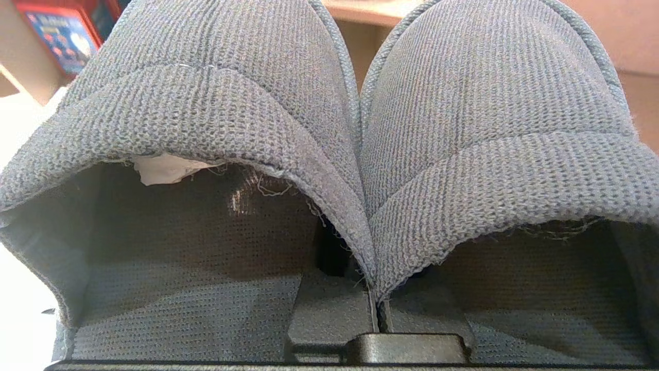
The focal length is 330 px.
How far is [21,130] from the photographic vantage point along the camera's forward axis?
0.79m

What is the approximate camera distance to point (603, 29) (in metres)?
0.95
